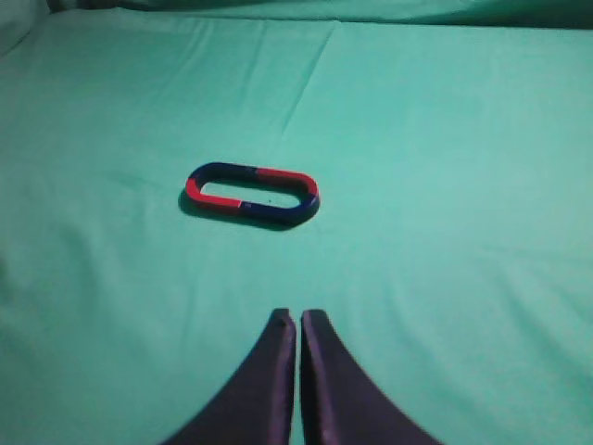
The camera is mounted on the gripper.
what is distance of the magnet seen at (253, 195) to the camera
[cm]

The camera sees the magnet seen at (253, 195) at a depth of 54 cm.

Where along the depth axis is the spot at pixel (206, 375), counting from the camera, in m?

The spot at pixel (206, 375) has a depth from the camera of 0.41 m.

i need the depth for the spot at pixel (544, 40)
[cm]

Measured from the camera, the spot at pixel (544, 40) is 62 cm away.

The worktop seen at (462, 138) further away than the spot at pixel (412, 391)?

Yes.

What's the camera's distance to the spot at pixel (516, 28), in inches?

The spot at pixel (516, 28) lies at roughly 25 in from the camera.

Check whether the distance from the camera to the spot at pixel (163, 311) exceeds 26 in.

No.

